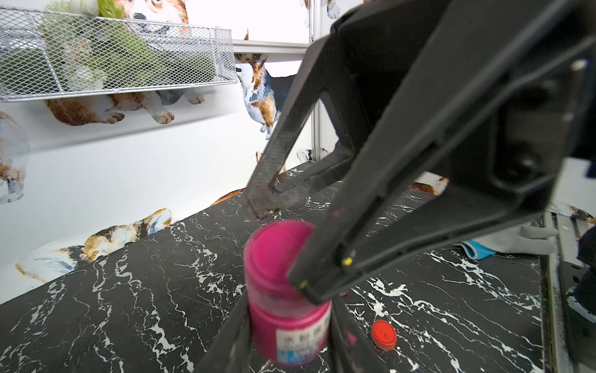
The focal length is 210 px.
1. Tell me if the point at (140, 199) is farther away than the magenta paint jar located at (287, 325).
Yes.
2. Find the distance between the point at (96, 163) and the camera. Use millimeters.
473 mm.
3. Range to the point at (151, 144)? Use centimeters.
54.0 cm.
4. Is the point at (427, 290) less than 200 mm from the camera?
No.
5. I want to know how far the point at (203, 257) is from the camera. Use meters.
0.459 m.
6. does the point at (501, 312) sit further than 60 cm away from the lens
No.
